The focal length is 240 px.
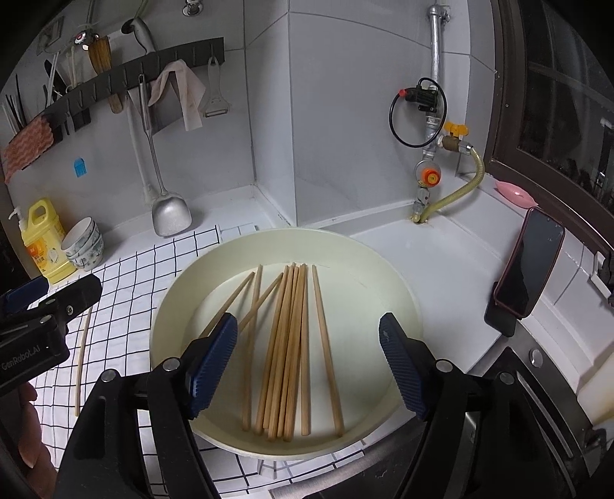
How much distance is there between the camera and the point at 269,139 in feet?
1.315

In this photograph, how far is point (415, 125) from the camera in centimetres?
36.6

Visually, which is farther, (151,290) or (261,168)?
(261,168)

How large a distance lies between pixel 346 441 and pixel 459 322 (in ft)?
0.841

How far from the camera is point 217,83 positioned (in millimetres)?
349

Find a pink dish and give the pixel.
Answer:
(514,191)

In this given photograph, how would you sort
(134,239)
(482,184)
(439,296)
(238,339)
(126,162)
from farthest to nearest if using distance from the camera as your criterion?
(134,239) > (126,162) > (482,184) > (439,296) > (238,339)

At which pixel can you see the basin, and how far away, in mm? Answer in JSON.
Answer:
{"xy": [399, 291], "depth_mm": 256}

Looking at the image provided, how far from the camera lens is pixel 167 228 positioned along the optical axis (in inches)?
17.69

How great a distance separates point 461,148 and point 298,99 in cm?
28.3

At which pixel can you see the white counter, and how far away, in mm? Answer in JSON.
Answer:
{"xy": [441, 261], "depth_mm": 393}

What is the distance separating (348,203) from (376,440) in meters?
0.378

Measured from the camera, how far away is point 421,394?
6.3 cm

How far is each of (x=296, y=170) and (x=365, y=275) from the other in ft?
0.615

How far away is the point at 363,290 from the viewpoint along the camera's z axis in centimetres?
31.2

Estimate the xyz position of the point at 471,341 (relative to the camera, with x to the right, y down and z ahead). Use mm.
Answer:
(234, 114, 264)

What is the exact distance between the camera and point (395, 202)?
1.557ft

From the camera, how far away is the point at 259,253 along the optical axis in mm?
343

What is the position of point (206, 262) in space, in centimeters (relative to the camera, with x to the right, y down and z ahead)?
(-13.8, 0.0, 30.0)

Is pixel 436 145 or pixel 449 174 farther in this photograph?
pixel 449 174
